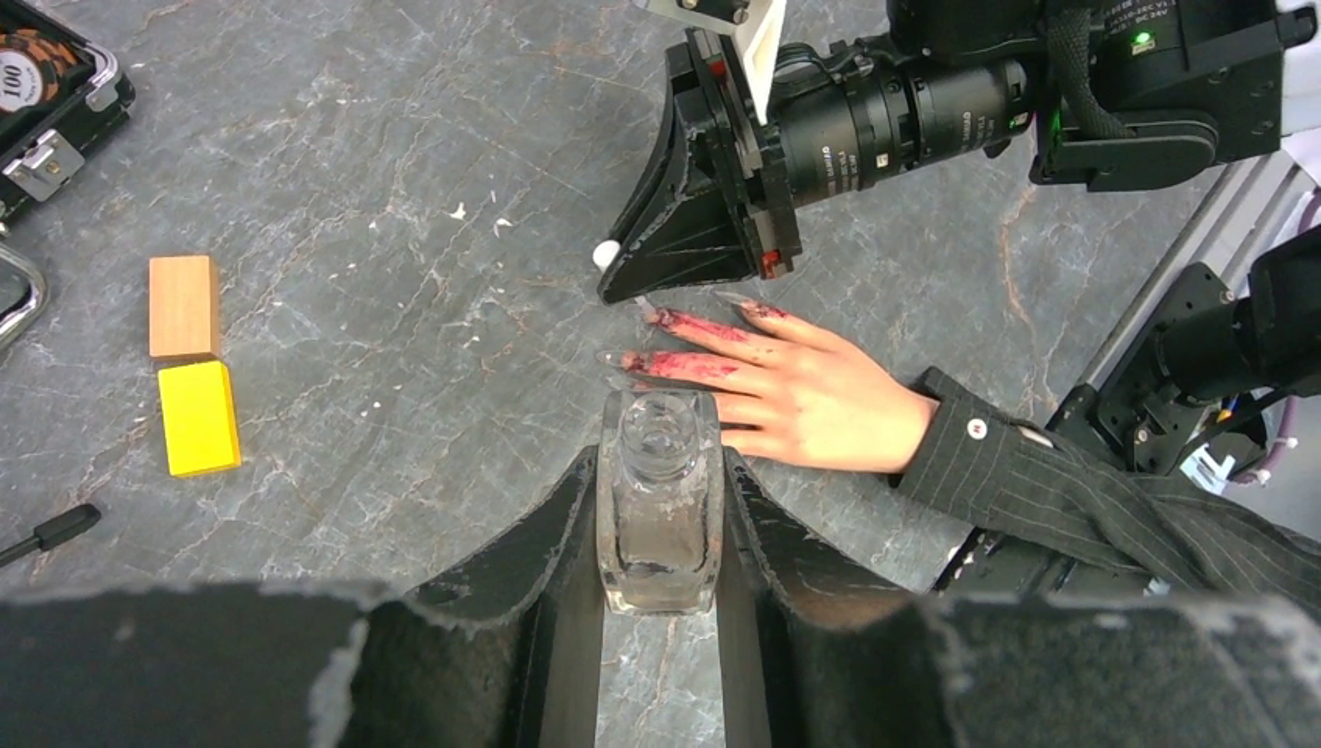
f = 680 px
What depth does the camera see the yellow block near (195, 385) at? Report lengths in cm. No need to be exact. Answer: 31
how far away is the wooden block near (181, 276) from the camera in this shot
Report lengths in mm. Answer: 319
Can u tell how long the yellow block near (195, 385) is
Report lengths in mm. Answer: 50
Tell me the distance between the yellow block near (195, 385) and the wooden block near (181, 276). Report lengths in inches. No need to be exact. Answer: 2
